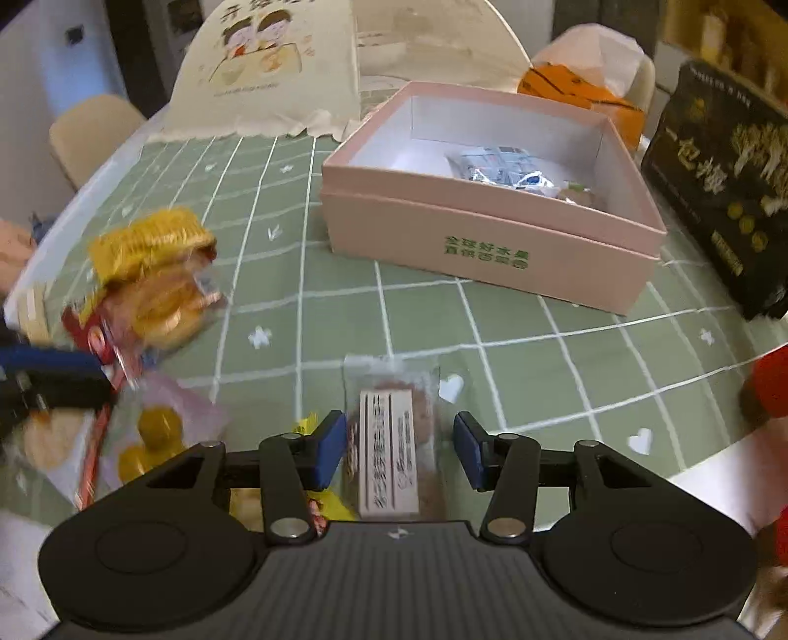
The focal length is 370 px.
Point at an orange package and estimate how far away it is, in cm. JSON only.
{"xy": [545, 80], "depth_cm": 33.7}
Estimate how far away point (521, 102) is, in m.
0.28
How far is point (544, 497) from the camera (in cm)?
14.2
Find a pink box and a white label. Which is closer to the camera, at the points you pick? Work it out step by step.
Pink box: pixel (395, 203), depth: about 19.2 cm
White label: pixel (387, 443), depth: about 13.9 cm
Comparison: 13.9 < 19.2
Closer to the camera: white label
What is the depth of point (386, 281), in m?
0.22
